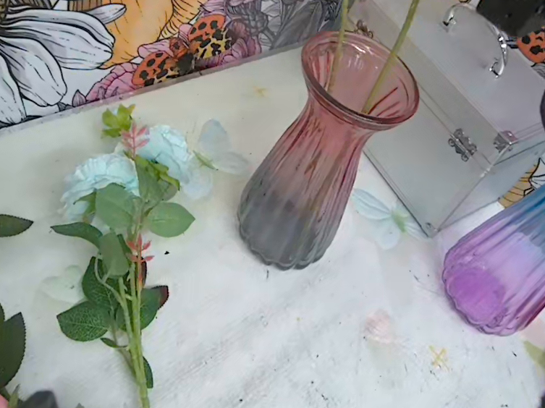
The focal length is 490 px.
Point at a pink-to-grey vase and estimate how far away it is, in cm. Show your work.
Pixel: (294, 196)
Edge pixels: (281, 267), (375, 41)
Size in the image = sqrt((375 - 281)**2 + (267 - 41)**2) = 245 px
Actual size ~ 22.3 cm
Depth = focal length * actual size / size in the image = 490 * 22.3 / 245 = 44.6 cm
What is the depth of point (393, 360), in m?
0.476
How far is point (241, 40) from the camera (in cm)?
70.1
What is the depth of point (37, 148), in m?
0.501
